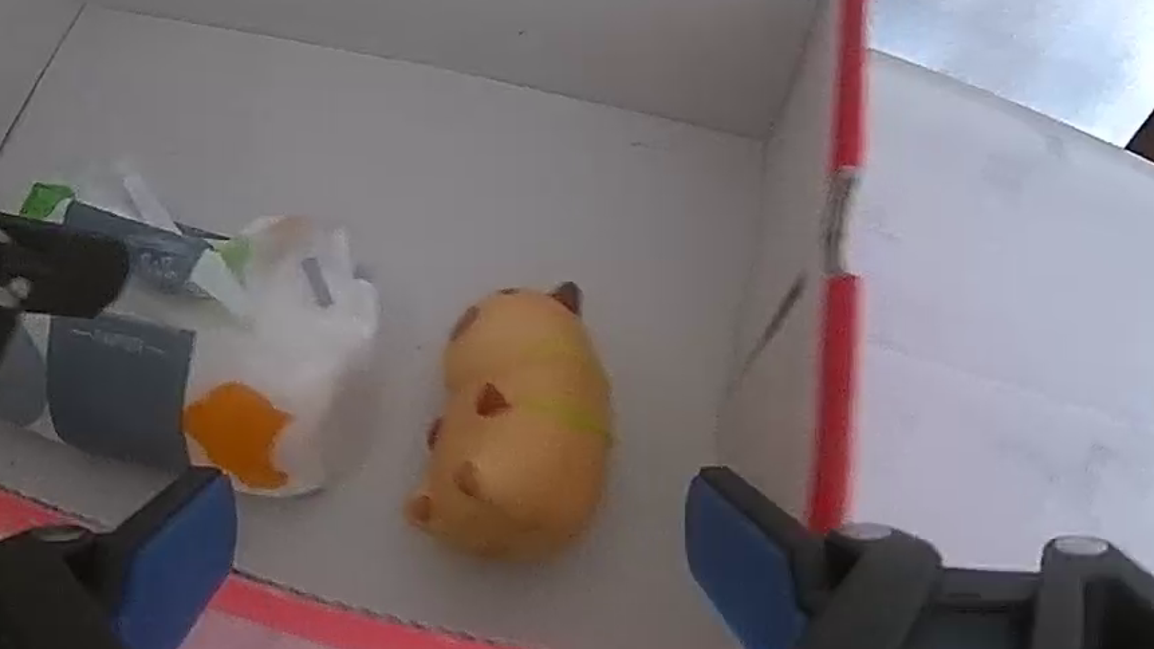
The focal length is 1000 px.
Give me the range from the camera to the tan capybara toy.
[a] 0.240 m
[b] 0.346 m
Answer:
[a] 0.240 m
The tan capybara toy less wide than 0.025 m?
[a] Yes
[b] No
Answer:
[b] No
